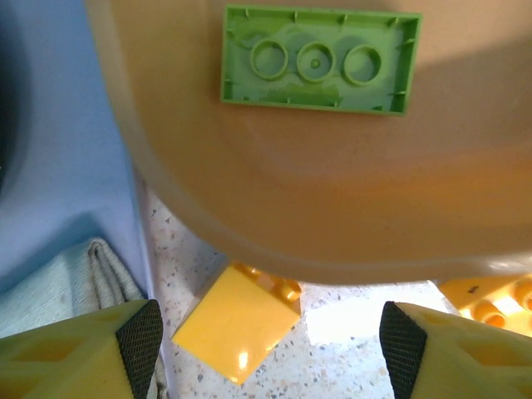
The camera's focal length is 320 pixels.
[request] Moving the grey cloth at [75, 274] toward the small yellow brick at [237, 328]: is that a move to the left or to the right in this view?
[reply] right
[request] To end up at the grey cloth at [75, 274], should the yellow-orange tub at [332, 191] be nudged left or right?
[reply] left
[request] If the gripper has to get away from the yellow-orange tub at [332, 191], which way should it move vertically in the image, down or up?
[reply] down
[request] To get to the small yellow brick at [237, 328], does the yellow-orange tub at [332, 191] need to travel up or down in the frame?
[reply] down
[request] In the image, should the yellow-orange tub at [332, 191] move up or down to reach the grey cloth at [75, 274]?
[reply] down
